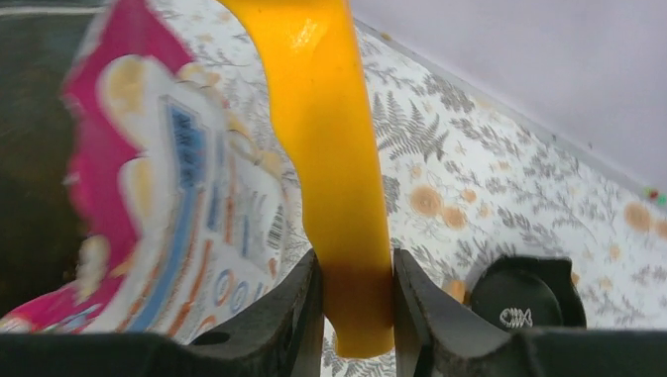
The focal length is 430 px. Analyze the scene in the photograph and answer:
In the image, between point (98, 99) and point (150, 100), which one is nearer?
point (98, 99)

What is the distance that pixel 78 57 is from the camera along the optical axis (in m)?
0.194

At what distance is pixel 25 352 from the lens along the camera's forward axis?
3.4 cm

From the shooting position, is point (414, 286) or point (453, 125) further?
point (453, 125)

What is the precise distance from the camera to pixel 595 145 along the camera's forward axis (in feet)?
1.892

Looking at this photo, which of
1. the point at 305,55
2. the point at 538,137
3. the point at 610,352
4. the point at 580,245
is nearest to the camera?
the point at 610,352

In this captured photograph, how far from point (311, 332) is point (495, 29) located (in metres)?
0.533

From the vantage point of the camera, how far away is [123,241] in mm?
177

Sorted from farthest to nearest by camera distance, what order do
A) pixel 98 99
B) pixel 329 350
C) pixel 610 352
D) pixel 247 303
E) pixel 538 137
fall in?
pixel 538 137 → pixel 329 350 → pixel 247 303 → pixel 98 99 → pixel 610 352

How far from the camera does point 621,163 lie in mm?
572

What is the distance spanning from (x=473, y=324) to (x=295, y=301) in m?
0.038

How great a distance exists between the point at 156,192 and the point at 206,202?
4.9 centimetres

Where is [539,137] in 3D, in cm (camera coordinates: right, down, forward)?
(28.8, -7.2, 58.3)

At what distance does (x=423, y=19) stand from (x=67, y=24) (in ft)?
1.534

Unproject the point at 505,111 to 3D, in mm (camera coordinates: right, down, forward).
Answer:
(245, -109, 596)

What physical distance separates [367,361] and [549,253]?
26.2cm

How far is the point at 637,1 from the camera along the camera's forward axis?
0.410m

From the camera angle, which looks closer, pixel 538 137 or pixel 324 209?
pixel 324 209

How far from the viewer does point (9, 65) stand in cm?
24.5

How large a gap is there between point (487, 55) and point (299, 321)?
56.6 cm

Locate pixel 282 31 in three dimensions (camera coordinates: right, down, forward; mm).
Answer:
(-11, -35, 97)

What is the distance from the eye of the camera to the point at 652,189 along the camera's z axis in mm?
570

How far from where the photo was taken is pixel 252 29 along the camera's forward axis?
98mm
